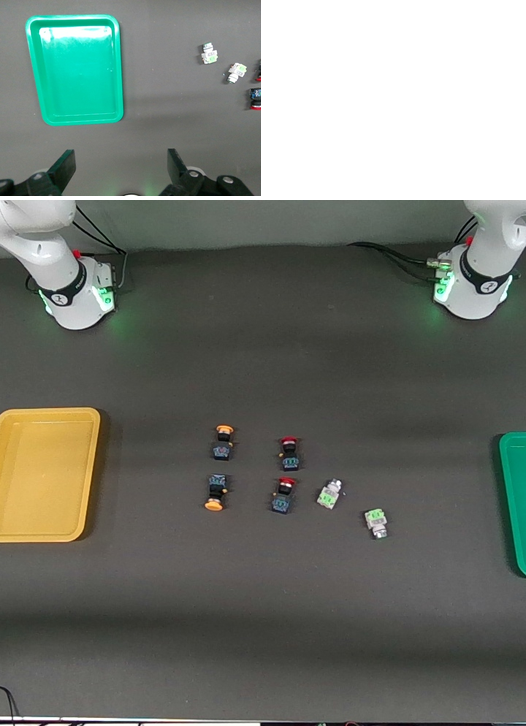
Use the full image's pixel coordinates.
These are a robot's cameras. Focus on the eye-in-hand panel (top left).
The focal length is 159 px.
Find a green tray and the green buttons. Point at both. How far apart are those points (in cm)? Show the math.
Green tray: pixel (77, 69), depth ≈ 51.2 cm
Green buttons: pixel (209, 54), depth ≈ 51.0 cm
Difference in the image plane ≈ 43.0 cm
Depth difference = 51.2 - 51.0 = 0.2 cm
Distance = √(difference in the image plane² + depth difference²) = √(43.0² + 0.2²) = 43.0 cm
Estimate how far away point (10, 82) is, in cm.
50.9
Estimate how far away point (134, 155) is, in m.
0.609
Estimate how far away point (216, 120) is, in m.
0.593
